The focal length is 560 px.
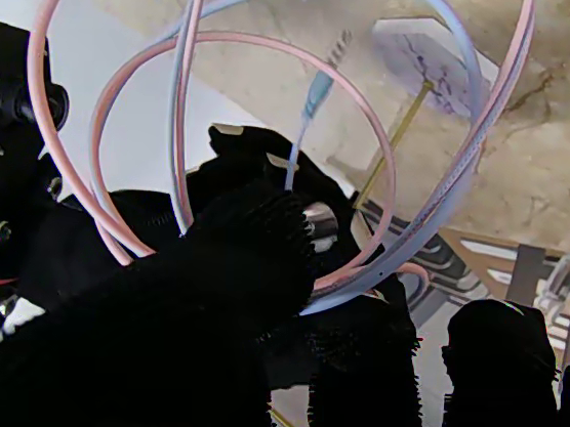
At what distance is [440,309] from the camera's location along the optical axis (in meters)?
0.813

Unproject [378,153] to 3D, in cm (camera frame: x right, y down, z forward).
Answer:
(11.7, -7.4, 68.7)

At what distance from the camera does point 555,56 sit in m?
0.297

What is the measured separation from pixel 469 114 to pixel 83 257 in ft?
0.923

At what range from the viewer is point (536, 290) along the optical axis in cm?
64.9

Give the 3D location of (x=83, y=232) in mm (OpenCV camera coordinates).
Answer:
(-69, 7, 209)

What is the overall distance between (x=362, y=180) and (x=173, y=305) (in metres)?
0.790

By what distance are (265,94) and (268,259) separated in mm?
644

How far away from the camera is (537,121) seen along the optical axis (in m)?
0.371

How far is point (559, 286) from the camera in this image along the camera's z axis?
2.034 ft

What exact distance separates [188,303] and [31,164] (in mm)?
178

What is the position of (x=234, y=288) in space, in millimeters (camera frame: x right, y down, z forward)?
(-6, 10, 75)

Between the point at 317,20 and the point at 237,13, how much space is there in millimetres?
114

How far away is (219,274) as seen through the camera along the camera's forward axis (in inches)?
2.96

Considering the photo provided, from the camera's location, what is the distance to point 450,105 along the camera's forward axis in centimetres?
39.1

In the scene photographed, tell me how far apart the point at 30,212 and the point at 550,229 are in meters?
0.495

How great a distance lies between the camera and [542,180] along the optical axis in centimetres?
45.4

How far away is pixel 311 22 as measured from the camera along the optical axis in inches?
17.76
